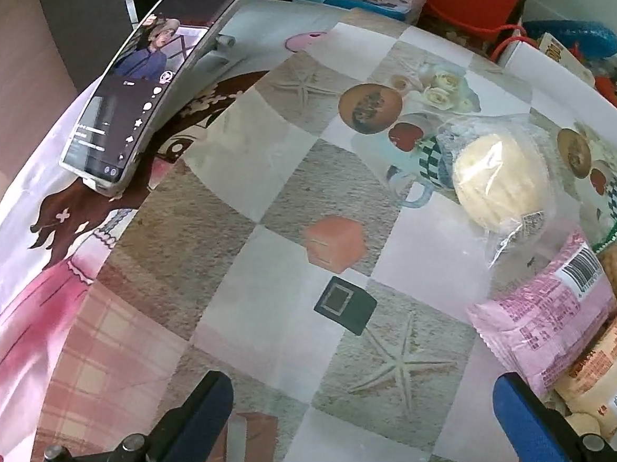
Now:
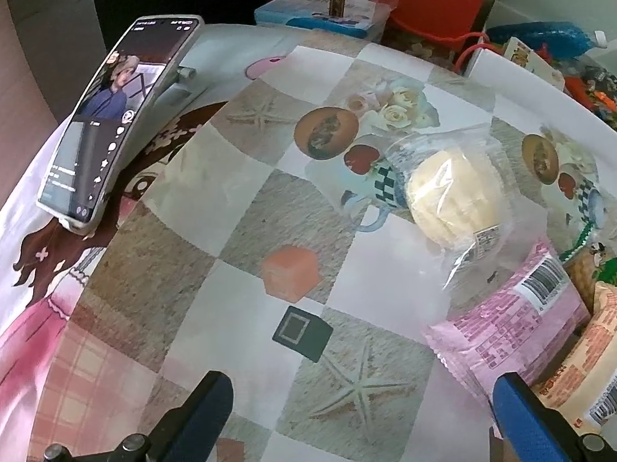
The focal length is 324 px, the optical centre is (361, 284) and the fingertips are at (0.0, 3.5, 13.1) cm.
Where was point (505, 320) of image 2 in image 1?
[548, 303]
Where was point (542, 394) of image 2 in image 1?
[571, 377]
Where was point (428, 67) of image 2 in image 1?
[468, 55]
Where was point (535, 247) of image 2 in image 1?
[571, 237]
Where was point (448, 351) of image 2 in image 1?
[492, 331]
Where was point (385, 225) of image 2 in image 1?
[429, 202]
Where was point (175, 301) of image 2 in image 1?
[211, 265]
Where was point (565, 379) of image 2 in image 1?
[594, 364]
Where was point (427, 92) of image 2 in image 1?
[468, 78]
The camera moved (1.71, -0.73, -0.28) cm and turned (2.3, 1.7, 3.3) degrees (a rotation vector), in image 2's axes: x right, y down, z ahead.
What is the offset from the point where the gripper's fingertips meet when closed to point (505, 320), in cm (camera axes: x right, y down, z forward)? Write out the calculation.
Match in image 1: (548, 303)
Lens distortion: too large to triangulate
Depth by eye ≈ 13.7 cm
Right of the camera ≈ 6.6 cm
Down from the camera ≈ 1.6 cm
Offset = (right, down, depth) - fingertips = (6.6, 1.6, 13.7) - (0.0, 3.5, 13.1) = (6.6, -1.9, 0.6) cm
Is that point where the fingertips would close? no
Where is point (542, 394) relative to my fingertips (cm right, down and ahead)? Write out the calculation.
Match in image 1: (571, 377)
Lens distortion: too large to triangulate
Depth by eye ≈ 14.4 cm
Right of the camera ≈ 9.5 cm
Down from the camera ≈ 5.8 cm
Offset = (right, down, depth) - fingertips = (9.5, 5.8, 14.4) - (0.0, 3.5, 13.1) = (9.5, 2.3, 1.3) cm
Is that point where the fingertips would close? no
